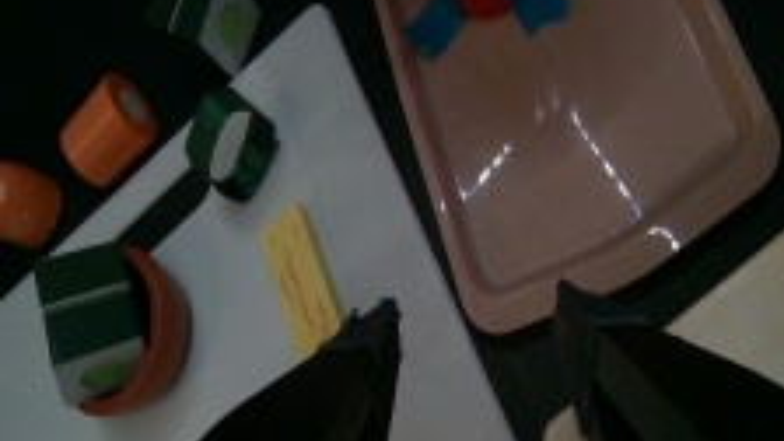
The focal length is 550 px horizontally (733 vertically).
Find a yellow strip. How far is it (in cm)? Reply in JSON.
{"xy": [302, 278], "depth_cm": 27.9}
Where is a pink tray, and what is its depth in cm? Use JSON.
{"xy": [666, 138], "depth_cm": 24.9}
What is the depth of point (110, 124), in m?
0.32
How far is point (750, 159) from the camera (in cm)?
23.1
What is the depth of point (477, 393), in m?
0.25
